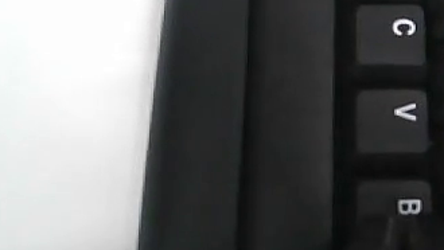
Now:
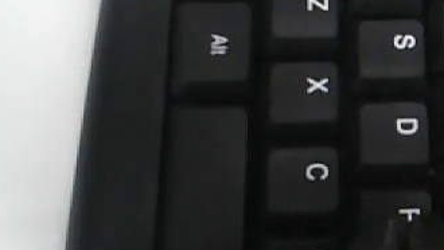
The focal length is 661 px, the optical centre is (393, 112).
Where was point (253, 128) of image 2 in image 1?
out of view
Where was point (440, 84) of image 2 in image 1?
out of view
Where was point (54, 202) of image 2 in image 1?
[136, 69]
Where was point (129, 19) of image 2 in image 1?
out of view
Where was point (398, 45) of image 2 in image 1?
out of view
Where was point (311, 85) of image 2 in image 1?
out of view
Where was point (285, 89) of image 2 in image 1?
out of view
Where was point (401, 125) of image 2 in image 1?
out of view
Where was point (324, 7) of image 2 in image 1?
out of view
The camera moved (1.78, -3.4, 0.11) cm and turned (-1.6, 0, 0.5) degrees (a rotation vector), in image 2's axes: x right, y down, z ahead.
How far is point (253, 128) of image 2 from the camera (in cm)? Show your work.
In image 1: out of view, so can't triangulate
Estimated depth ≈ 14.1 cm
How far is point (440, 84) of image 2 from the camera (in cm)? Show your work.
In image 1: out of view, so can't triangulate
Estimated depth ≈ 14.4 cm
